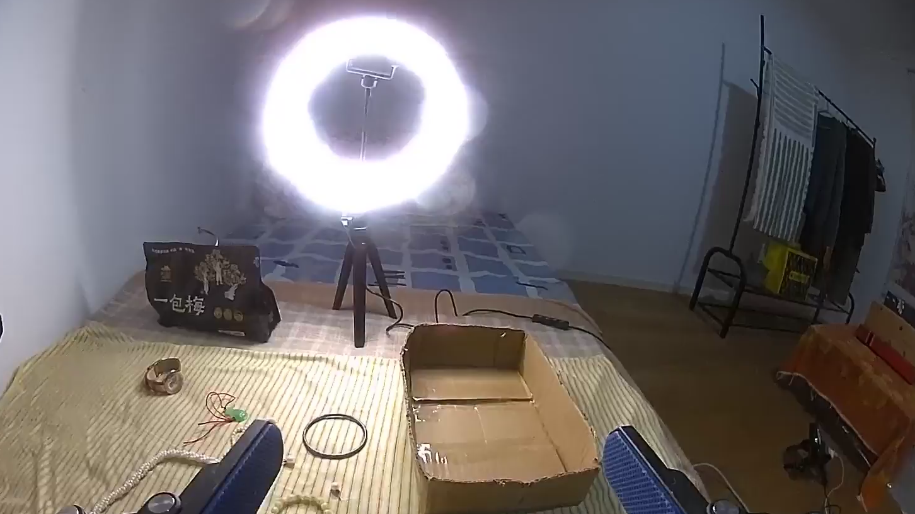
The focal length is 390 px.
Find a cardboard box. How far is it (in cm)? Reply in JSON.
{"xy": [498, 433], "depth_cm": 42.4}
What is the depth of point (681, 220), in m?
1.853
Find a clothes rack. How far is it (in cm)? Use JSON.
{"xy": [771, 319], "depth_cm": 178.2}
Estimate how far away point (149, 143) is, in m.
0.632
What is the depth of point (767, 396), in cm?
109.3
